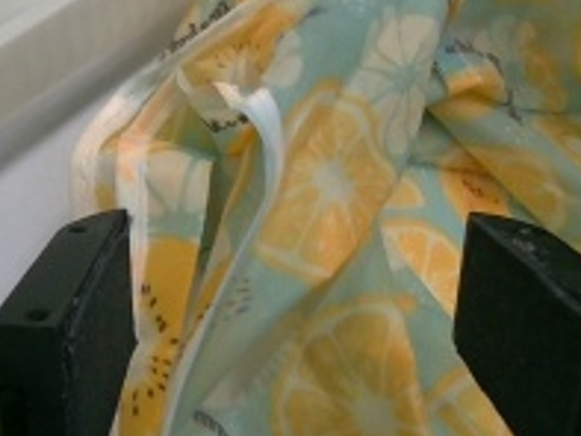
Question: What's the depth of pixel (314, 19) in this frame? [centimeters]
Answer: That's 16.0 centimeters.

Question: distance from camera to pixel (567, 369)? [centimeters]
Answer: That's 7.8 centimeters.

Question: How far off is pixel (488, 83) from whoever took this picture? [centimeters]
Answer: Depth: 22.4 centimeters.

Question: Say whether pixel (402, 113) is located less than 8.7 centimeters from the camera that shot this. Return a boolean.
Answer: False

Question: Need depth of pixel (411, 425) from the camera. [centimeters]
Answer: 14.2 centimeters or so.

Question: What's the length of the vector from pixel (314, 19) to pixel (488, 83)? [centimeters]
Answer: About 8.8 centimeters, straight-line.

